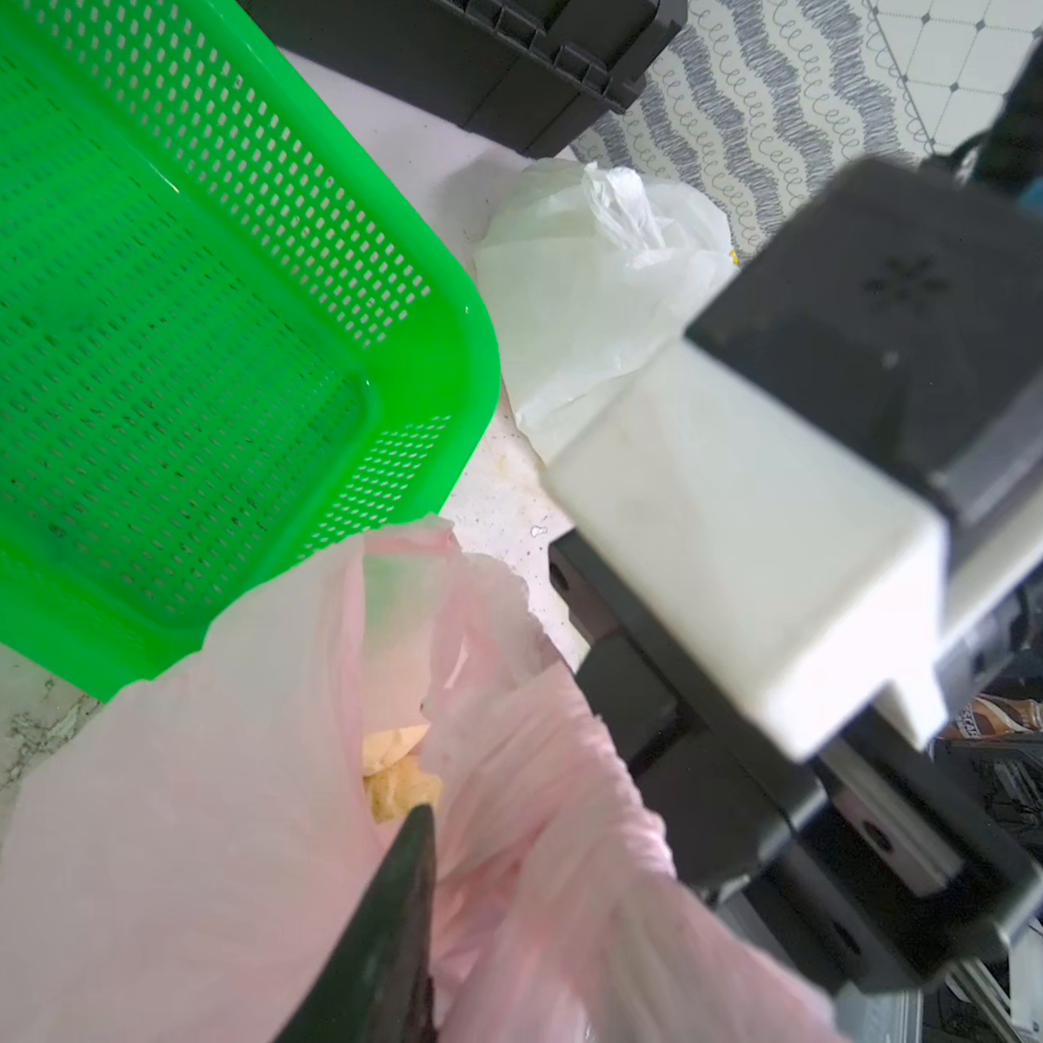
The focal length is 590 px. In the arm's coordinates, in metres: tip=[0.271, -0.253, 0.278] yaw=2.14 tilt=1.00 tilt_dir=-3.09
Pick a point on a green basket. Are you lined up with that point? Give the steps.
Green basket: at (96, 338)
Going straight down, the gripper lands at: (195, 771)
Offset right in the picture ≈ -0.082 m
Offset up in the picture ≈ 0.195 m
Picture right, in the arm's axes = (cos(yaw), sin(yaw)) = (cos(2.14), sin(2.14)) = (-0.539, 0.842)
Picture up, in the arm's axes = (-sin(yaw), cos(yaw)) = (-0.842, -0.539)
Move = offset right * picture right + offset up * picture up = -0.082 * (-0.539, 0.842) + 0.195 * (-0.842, -0.539) = (-0.120, -0.174) m
Target = tip + move = (0.271, -0.253) + (-0.120, -0.174) = (0.151, -0.427) m
Length of the move = sqrt((-0.120)^2 + (-0.174)^2) = 0.211 m
Lined up (within 0.02 m)? 0.211 >= 0.02, so no
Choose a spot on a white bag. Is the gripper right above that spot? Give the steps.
White bag: at (606, 262)
Going straight down, the gripper lands at: (195, 771)
Offset right in the picture ≈ 0.174 m
Offset up in the picture ≈ 0.295 m
Picture right, in the arm's axes = (cos(yaw), sin(yaw)) = (cos(2.14), sin(2.14)) = (-0.539, 0.842)
Picture up, in the arm's axes = (-sin(yaw), cos(yaw)) = (-0.842, -0.539)
Move = offset right * picture right + offset up * picture up = 0.174 * (-0.539, 0.842) + 0.295 * (-0.842, -0.539) = (-0.342, -0.012) m
Target = tip + move = (0.271, -0.253) + (-0.342, -0.012) = (-0.071, -0.265) m
Length of the move = sqrt((-0.342)^2 + (-0.012)^2) = 0.342 m
Lined up (within 0.02 m)? 0.342 >= 0.02, so no
